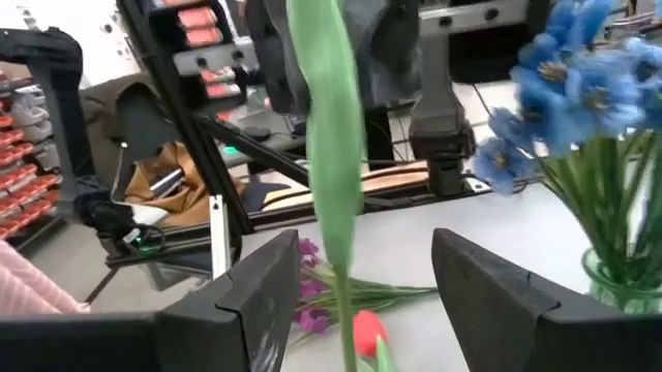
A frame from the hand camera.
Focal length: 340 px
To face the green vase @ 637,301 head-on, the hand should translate 188 mm to the right and 90 mm down.
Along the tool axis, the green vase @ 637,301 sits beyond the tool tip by 83 mm.
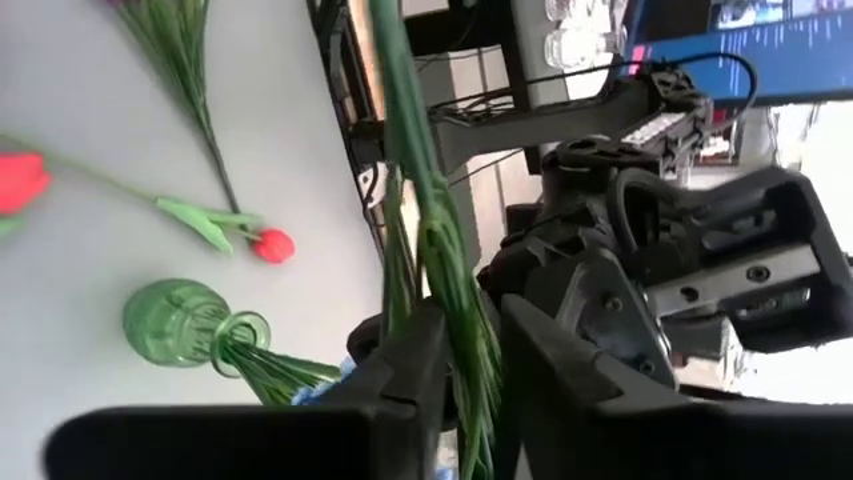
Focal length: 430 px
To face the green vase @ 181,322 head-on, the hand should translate 213 mm to the left and 124 mm down.
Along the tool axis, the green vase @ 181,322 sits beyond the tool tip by 203 mm.
